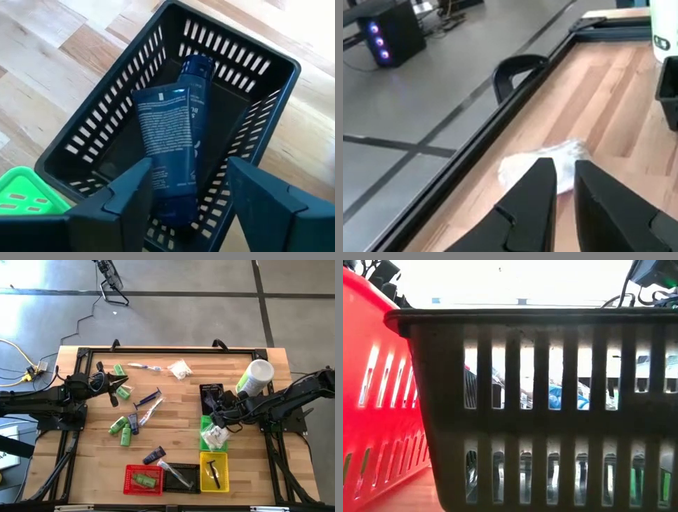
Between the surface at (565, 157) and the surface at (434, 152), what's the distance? 6.1 feet
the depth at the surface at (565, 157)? 1.4 feet
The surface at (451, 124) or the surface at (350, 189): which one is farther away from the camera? the surface at (451, 124)
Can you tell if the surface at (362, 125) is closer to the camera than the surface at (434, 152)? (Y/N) N
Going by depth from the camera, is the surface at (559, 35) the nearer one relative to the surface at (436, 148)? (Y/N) N
